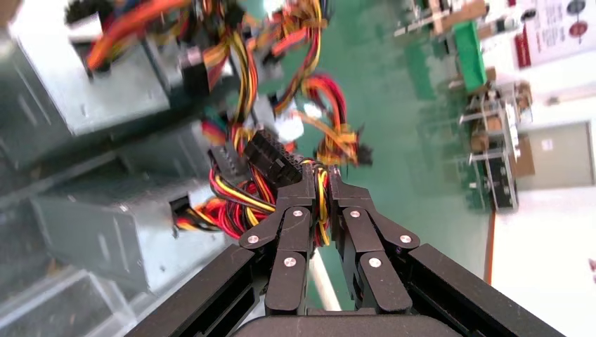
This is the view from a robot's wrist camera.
camera range to point (573, 66): 2.94 meters
line length point (443, 25) to point (573, 66): 1.47 meters
depth order point (524, 170) vs point (552, 40) - farther: point (524, 170)
depth of point (443, 25): 2.62 meters
viewer distance to point (517, 90): 3.12 meters
point (537, 181) depth value: 3.42 meters
